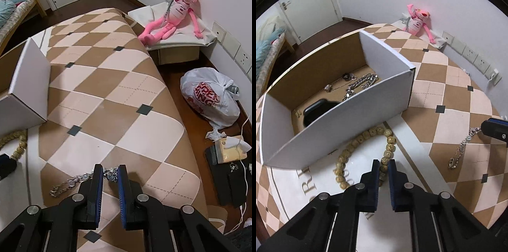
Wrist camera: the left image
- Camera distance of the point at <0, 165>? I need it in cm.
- 12.5 centimeters.
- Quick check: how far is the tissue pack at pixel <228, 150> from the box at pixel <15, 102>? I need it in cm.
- 62.5 centimeters.
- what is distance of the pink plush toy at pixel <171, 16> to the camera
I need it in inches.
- 22.3 inches.
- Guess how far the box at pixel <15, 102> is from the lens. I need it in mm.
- 123 millimeters.
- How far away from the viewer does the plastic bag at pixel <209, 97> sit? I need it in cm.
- 46.2 centimeters.
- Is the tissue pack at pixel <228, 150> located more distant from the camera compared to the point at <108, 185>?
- Yes.
